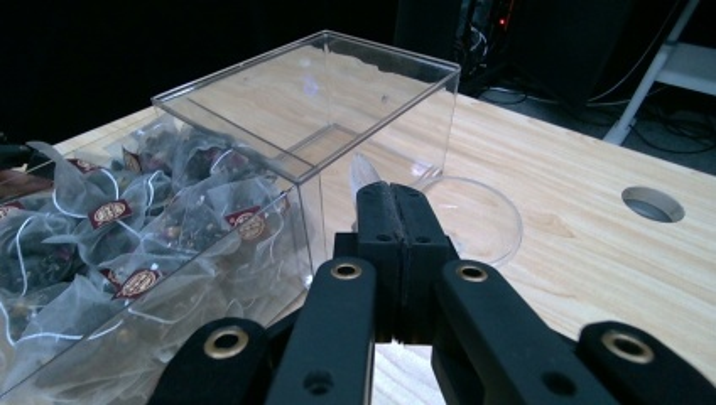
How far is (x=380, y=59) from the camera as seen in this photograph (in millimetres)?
343

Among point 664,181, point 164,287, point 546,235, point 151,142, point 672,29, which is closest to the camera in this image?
point 164,287

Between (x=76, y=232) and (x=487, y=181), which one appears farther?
(x=487, y=181)

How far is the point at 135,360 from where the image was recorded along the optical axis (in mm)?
173

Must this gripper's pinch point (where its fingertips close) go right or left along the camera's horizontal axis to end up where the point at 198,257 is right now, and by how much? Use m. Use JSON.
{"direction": "left", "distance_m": 0.088}

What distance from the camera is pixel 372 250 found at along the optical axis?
83mm

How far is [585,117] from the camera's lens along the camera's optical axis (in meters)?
1.643

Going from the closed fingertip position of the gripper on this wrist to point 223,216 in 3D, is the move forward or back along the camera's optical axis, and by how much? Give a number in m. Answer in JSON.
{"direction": "forward", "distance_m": 0.087}

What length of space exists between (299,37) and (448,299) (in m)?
1.534

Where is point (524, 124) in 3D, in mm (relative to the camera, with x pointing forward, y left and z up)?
(443, -204, 97)

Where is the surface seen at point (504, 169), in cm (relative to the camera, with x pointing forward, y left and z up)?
(37.7, -15.2, 3.5)

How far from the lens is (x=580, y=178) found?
0.366 meters

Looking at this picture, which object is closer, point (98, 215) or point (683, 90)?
point (98, 215)

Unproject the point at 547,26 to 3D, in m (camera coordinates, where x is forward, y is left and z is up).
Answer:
(1.504, -0.792, 0.735)

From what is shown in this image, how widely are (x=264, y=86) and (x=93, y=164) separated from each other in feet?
0.541

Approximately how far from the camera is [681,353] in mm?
236

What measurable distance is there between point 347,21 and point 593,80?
95.6 centimetres

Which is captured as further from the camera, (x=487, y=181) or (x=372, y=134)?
(x=487, y=181)

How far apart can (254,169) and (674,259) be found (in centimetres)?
33.1

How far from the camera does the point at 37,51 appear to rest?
866 millimetres

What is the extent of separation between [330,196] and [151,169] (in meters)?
0.117

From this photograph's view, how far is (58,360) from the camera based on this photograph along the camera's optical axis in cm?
13.8

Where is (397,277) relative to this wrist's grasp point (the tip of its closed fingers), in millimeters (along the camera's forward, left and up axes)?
(-28, 0, -9)

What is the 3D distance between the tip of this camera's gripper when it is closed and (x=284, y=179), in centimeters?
11.5

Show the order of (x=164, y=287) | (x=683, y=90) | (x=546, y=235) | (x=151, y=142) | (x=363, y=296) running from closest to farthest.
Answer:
(x=363, y=296) < (x=164, y=287) < (x=151, y=142) < (x=546, y=235) < (x=683, y=90)

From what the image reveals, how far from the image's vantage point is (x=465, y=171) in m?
0.378

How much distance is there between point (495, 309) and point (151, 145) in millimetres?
244
